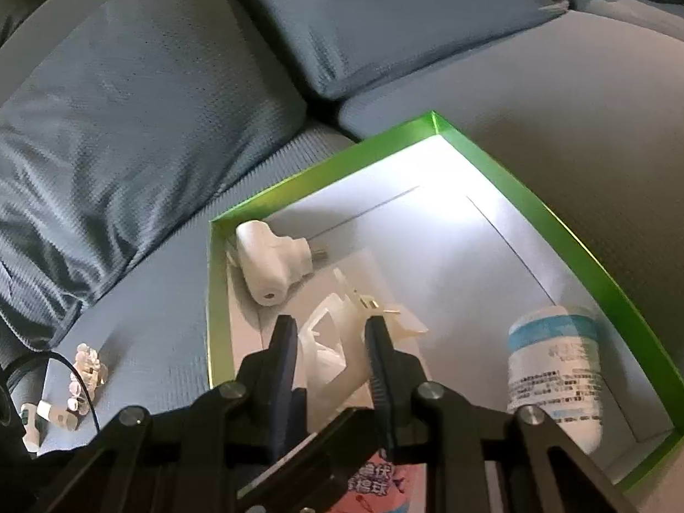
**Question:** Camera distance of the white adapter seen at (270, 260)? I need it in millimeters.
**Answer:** 239 mm

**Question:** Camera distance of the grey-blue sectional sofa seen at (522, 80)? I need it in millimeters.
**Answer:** 340 mm

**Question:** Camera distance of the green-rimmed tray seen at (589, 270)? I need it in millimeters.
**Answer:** 130 mm

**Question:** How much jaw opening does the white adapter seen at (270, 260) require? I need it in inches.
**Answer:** 2 in

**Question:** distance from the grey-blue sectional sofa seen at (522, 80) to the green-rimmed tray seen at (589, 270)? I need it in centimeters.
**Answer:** 32 cm

